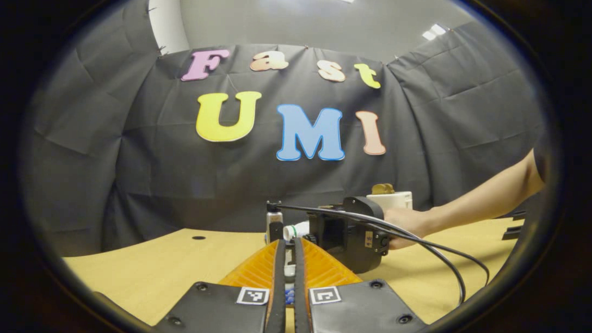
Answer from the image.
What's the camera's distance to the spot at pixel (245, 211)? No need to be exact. 78cm
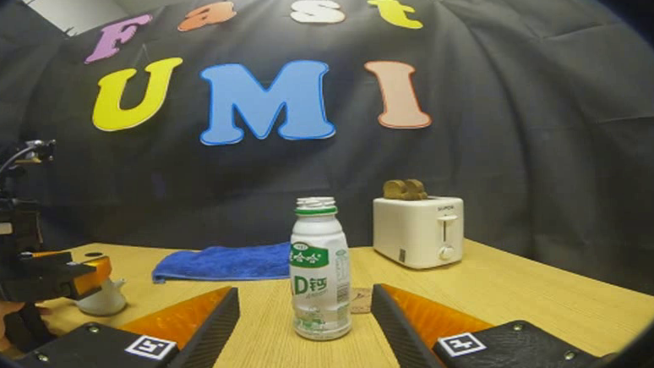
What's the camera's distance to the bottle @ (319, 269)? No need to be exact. 23cm
